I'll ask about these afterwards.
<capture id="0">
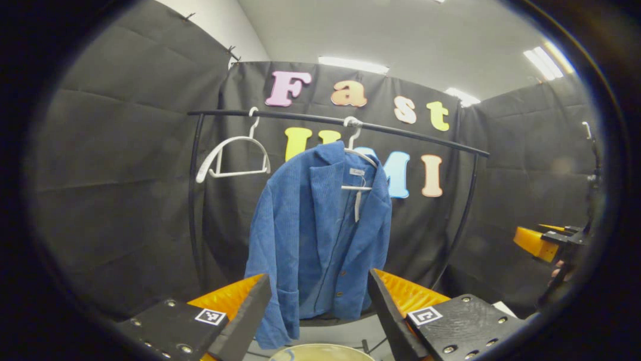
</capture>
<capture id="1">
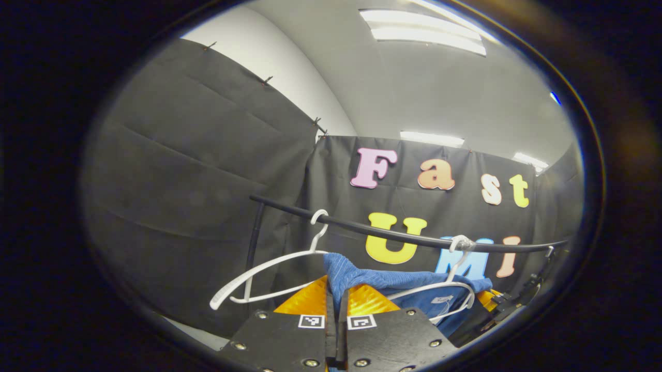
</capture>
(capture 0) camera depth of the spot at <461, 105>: 101 centimetres
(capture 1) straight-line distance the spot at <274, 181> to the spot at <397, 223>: 80 centimetres
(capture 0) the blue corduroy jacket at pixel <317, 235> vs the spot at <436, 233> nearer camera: The blue corduroy jacket at pixel <317, 235>
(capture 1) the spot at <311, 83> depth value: 154 centimetres
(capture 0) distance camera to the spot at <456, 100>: 103 centimetres
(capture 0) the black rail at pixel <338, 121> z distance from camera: 49 centimetres
